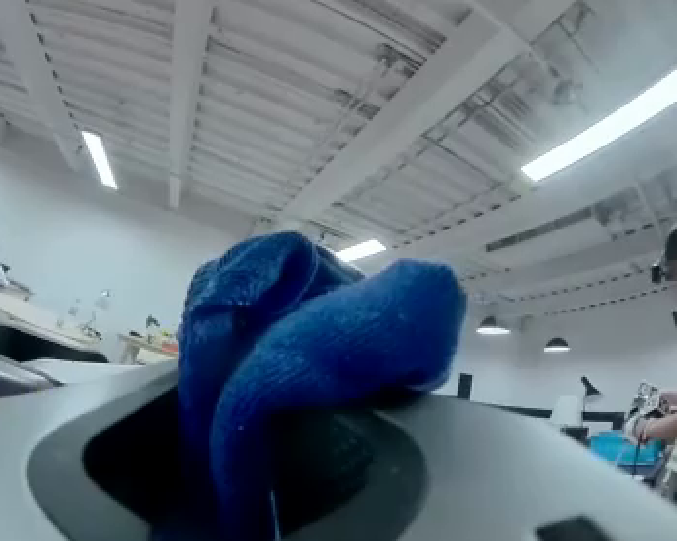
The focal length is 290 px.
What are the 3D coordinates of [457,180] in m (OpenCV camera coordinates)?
(1.192, -0.822, 2.861)

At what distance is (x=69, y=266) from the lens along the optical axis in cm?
267.8

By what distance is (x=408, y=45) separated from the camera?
1582 millimetres

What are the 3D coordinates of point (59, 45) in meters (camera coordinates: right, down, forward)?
(-2.310, -1.921, 1.286)

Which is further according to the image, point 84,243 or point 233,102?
point 84,243

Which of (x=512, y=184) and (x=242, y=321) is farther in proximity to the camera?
(x=512, y=184)

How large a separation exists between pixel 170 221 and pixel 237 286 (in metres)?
4.032

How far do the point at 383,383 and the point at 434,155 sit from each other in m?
2.808

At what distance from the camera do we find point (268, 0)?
1269 millimetres

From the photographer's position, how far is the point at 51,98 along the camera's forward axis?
1732 millimetres

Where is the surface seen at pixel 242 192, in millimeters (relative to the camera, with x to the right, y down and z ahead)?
(-1209, -1000, 3572)

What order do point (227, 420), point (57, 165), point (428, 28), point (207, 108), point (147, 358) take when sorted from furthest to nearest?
1. point (57, 165)
2. point (207, 108)
3. point (147, 358)
4. point (428, 28)
5. point (227, 420)

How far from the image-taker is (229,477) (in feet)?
0.252

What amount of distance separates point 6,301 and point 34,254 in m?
1.913

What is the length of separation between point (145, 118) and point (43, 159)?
203.5 centimetres

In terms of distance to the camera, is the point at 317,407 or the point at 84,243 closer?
the point at 317,407

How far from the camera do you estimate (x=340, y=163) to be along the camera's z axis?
8.372 ft

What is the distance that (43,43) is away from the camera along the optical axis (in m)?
1.215

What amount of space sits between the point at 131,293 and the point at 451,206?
393.5 cm

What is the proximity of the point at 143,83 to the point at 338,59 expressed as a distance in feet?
5.732

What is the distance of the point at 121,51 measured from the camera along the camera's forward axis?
1.487 metres

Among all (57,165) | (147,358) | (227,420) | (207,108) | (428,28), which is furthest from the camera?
(57,165)

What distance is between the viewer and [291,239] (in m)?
0.092
